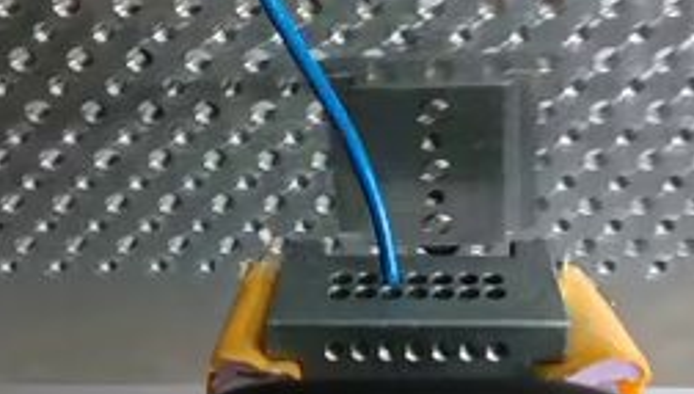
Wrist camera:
What's the camera depth reading for pixel (692, 216) (centimetres)? No need to be exact. Digits only.

31

What's the camera depth reading for the grey connector seen at (417, 301) (centimetres)? No need to be exact. Digits only.

11

What's the camera depth reading for pixel (312, 20) (centimetres)? No need to be exact. Digits only.

28

What's the camera depth reading for pixel (28, 144) (centimetres)? No need to be exact. Digits only.

31

What's the camera depth reading for pixel (172, 183) (centimetres)? No need to be exact. Digits only.

32

What's the camera depth reading for pixel (565, 108) (centimetres)? No need to be exact. Digits only.

29

